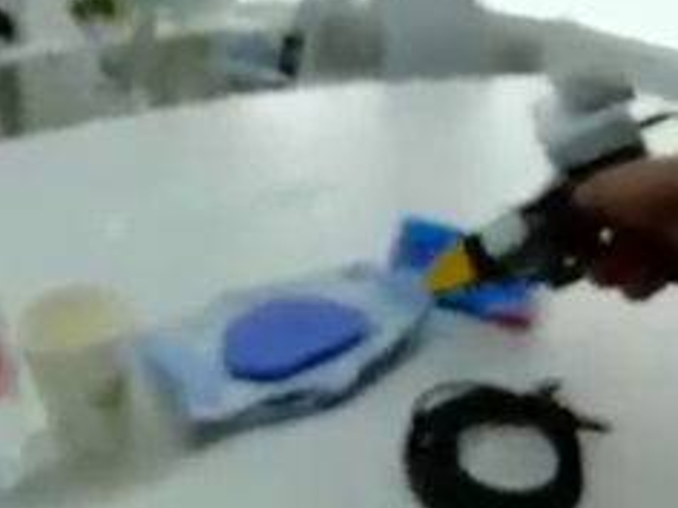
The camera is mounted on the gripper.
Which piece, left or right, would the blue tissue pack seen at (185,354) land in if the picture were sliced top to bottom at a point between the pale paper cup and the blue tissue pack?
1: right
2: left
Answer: 1
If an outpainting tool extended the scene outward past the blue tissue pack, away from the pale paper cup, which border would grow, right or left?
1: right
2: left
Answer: 1
